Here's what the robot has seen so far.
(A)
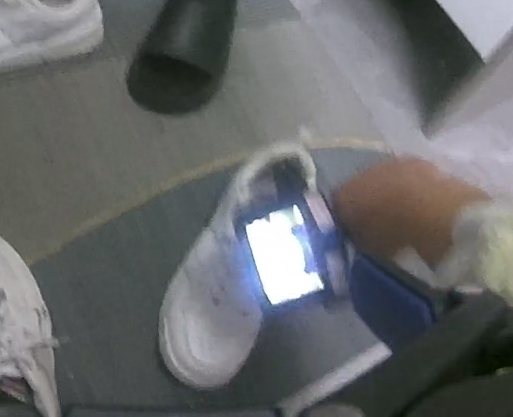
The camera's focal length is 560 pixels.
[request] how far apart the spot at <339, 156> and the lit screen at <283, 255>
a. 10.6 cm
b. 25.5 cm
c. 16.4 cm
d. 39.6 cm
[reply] d
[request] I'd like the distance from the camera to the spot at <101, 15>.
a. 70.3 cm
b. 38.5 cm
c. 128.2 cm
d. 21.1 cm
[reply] a
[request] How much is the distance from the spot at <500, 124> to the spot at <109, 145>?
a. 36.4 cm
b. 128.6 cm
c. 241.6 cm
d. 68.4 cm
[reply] d
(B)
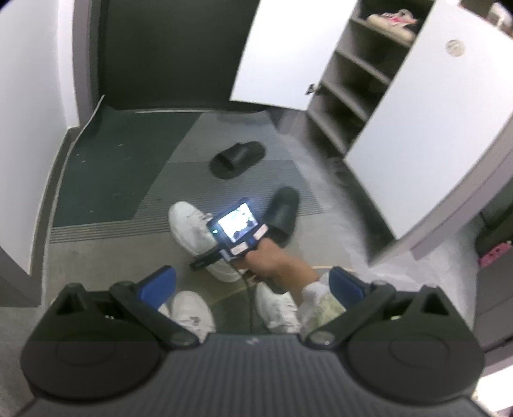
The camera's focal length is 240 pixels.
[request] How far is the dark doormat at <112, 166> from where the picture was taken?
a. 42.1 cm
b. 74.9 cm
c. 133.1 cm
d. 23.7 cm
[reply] b
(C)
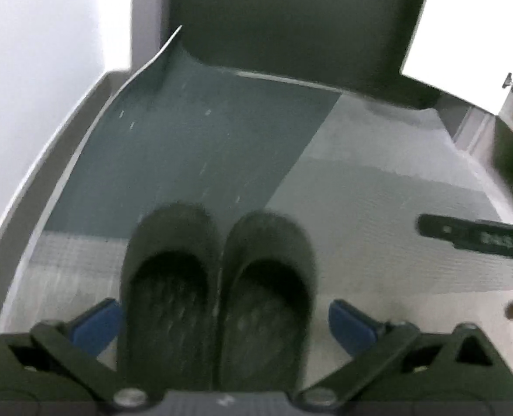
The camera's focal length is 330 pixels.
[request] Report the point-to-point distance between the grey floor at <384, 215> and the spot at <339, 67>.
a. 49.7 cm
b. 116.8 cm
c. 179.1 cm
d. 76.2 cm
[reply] a
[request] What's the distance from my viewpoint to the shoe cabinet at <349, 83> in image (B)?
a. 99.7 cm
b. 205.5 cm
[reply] a
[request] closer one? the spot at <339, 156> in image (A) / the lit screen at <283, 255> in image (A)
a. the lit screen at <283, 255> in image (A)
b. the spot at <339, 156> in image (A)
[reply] a
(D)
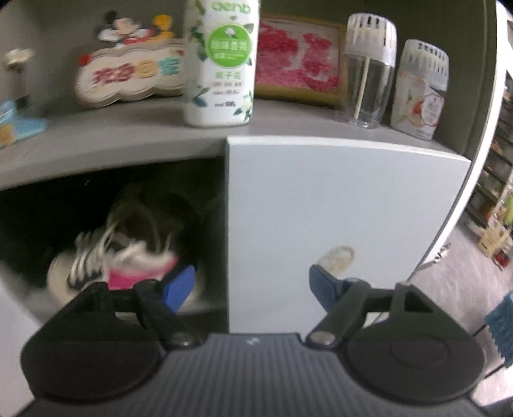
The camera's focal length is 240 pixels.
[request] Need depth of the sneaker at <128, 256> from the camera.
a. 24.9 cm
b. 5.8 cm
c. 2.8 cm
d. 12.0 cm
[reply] a
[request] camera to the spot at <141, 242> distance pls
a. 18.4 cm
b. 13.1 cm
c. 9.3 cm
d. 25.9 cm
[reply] d
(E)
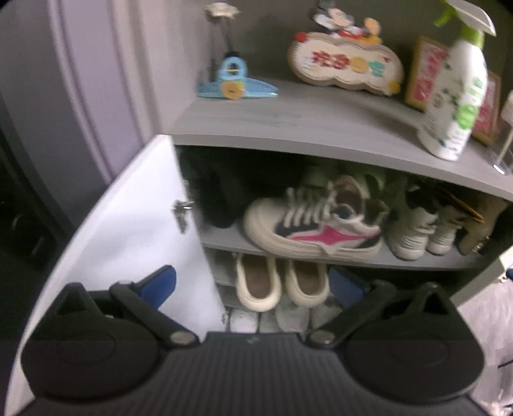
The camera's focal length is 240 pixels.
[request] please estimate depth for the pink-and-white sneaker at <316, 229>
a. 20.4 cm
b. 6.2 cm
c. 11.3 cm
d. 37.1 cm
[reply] d
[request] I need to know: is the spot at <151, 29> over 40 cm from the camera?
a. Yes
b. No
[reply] b
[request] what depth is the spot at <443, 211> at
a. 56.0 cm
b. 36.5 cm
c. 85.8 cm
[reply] b
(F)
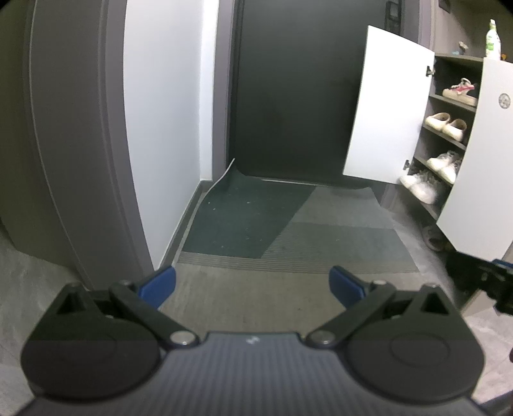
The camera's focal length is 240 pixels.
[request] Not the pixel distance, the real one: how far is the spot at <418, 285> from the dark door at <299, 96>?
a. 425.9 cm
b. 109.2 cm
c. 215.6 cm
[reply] b
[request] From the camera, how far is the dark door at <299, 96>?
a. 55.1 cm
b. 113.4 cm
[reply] b
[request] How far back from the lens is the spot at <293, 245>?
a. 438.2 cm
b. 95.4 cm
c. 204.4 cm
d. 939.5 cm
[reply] b
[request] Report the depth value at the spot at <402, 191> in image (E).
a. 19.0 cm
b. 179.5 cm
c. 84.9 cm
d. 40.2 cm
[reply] d
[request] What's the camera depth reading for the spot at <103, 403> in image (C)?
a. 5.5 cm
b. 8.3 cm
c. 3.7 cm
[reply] a
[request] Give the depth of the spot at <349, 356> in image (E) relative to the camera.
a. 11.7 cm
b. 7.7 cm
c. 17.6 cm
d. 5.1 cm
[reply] d
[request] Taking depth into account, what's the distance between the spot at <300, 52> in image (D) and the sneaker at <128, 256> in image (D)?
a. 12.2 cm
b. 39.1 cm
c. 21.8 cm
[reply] b
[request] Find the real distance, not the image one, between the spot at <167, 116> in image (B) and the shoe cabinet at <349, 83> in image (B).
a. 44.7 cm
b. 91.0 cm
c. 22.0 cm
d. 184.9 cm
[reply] b
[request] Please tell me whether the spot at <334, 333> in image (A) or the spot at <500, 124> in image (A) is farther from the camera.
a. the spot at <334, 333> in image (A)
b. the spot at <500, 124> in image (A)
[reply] b
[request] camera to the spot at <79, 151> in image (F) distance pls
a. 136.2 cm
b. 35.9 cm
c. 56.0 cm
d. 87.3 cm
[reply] b
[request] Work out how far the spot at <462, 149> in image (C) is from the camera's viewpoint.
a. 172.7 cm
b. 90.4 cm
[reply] b
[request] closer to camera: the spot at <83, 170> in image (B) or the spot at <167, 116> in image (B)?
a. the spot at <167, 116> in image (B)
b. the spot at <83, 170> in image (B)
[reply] b
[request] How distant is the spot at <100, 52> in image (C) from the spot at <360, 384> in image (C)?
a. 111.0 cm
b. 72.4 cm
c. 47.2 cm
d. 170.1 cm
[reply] b
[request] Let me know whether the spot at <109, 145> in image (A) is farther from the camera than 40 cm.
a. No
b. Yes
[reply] b
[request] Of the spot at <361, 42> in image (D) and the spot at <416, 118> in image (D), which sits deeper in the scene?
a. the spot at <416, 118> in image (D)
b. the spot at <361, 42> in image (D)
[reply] a
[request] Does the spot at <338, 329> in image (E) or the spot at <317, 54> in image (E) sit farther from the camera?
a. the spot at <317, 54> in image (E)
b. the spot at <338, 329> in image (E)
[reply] a
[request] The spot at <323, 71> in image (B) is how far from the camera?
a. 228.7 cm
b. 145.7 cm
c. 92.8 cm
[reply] c
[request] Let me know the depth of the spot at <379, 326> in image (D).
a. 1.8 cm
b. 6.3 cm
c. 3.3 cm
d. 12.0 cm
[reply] b
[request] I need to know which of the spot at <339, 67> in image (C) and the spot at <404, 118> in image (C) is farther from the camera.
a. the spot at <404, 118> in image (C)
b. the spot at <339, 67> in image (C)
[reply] a
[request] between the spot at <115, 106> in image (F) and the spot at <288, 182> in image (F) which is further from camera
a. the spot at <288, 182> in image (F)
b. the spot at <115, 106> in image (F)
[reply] a
